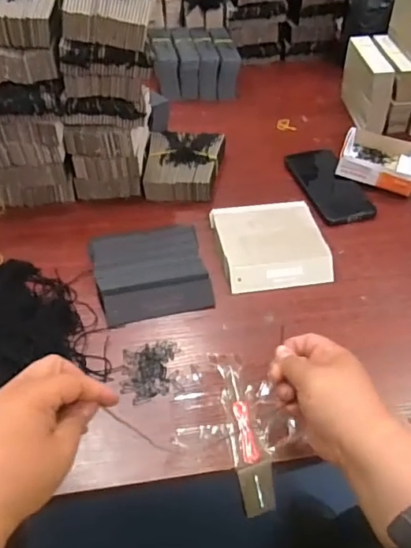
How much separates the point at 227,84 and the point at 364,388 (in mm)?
698

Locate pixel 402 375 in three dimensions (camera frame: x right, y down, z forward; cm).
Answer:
(21.4, 11.0, 57.2)

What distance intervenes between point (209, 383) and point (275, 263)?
17.4 cm

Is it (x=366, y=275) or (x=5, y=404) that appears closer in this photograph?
(x=5, y=404)

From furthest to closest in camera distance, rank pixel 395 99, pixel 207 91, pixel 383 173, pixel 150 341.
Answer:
pixel 207 91 > pixel 395 99 > pixel 383 173 > pixel 150 341

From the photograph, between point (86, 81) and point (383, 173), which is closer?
point (86, 81)

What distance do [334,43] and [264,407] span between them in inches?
32.52

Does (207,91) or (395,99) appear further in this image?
(207,91)

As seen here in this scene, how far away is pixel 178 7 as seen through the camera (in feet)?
3.351

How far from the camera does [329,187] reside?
0.786 metres

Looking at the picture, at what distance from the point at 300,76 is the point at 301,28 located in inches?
3.49

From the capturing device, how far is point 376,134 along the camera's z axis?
2.782ft

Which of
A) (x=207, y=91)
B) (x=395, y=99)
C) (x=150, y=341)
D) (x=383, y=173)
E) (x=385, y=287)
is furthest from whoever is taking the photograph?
(x=207, y=91)

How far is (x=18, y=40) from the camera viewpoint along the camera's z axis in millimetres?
606

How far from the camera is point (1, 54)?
0.615 meters

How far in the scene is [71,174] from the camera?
2.424 ft

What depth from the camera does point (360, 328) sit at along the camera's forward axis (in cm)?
60.9

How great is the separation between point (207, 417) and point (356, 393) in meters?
0.172

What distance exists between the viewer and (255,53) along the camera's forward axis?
104.0cm

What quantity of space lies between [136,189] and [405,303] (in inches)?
15.39

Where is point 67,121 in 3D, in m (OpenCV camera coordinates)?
(-0.179, -0.196, 0.696)

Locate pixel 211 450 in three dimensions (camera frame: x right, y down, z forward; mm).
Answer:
(5, 167, 496)

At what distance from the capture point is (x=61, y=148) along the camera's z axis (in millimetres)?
711
